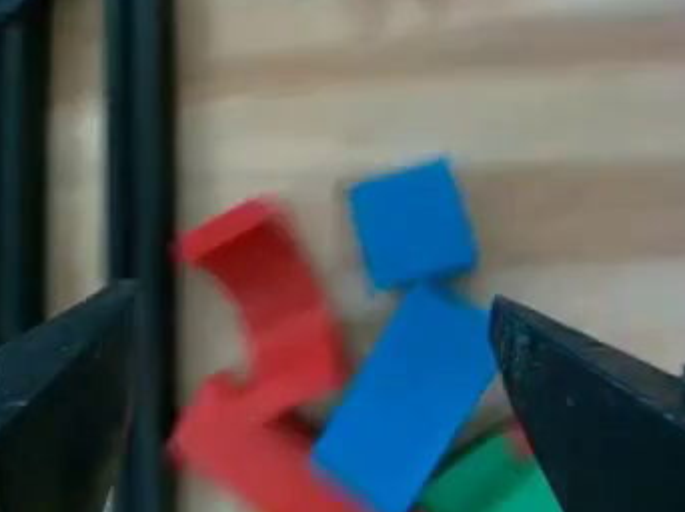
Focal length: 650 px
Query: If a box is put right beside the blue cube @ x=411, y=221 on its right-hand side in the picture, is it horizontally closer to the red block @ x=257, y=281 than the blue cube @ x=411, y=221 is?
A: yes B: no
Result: B: no
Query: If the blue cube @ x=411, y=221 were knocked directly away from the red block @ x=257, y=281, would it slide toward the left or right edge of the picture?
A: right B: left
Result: A: right
